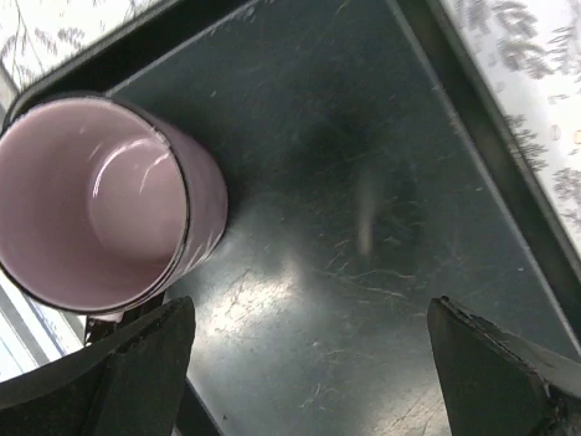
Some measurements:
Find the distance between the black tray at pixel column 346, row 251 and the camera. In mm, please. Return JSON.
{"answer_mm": 277}

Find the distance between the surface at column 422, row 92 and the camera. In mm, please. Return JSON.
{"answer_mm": 268}

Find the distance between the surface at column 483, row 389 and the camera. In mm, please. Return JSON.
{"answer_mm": 97}

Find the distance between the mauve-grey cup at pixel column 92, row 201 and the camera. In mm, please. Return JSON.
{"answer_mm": 277}

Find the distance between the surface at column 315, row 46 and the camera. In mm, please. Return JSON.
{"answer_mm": 272}

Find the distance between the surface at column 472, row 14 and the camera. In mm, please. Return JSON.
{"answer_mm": 265}

